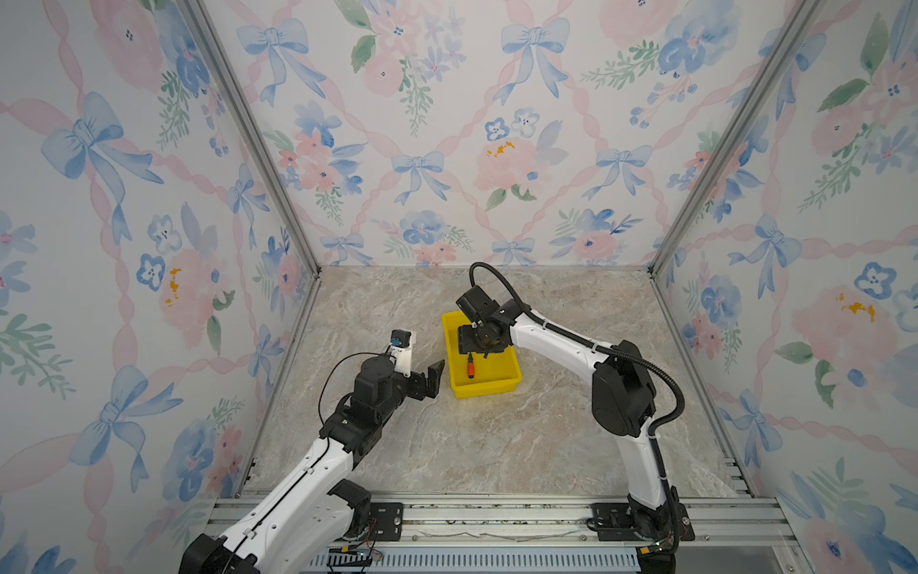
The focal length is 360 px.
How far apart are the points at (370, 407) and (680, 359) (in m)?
0.879
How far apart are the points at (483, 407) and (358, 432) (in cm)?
40.9
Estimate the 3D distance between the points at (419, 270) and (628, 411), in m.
0.842
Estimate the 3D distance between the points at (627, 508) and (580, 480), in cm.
10.4
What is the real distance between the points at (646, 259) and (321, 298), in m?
1.106
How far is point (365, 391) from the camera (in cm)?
59.0
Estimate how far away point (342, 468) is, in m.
0.540
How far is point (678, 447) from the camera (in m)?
0.857
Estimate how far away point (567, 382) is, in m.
0.961
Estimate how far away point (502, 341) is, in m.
0.696
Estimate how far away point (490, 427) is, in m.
0.888
